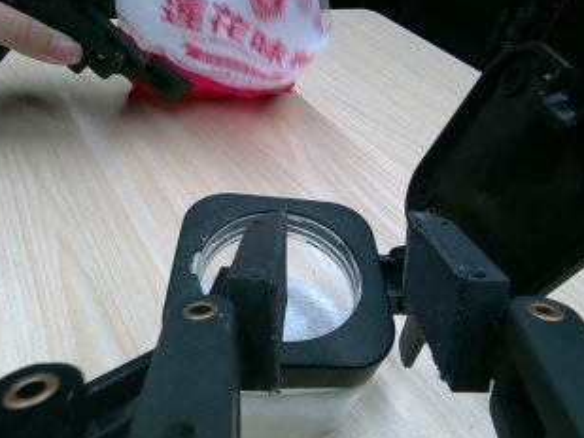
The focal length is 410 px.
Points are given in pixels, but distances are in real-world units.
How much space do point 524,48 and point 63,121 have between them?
1.034 feet

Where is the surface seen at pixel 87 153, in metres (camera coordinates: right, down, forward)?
(-0.144, -0.046, 0.297)

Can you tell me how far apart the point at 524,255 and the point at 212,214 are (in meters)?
0.107

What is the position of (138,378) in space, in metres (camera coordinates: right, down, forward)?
(-0.025, 0.026, 0.068)

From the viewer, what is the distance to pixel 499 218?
0.386 ft

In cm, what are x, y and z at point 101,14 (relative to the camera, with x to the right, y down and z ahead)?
(-12.0, -13.0, 26.4)

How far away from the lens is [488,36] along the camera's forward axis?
1429mm

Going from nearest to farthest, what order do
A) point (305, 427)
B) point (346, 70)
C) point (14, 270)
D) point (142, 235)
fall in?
point (305, 427) → point (14, 270) → point (142, 235) → point (346, 70)

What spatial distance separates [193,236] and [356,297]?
6.3 cm

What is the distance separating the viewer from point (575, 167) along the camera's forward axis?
9.5cm

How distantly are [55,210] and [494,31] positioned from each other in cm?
161.5

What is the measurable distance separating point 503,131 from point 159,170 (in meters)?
0.235

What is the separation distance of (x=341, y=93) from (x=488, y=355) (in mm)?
389

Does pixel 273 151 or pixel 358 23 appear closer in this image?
pixel 273 151

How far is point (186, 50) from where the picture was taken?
0.997ft

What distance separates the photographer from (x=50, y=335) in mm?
200

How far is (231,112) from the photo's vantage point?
365 millimetres

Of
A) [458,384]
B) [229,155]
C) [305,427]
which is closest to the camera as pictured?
[458,384]

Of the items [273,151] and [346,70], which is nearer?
[273,151]

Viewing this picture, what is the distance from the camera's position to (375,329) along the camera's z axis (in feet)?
0.433

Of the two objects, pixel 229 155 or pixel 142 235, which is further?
pixel 229 155

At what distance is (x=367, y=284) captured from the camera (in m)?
0.146

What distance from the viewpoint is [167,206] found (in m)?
0.272
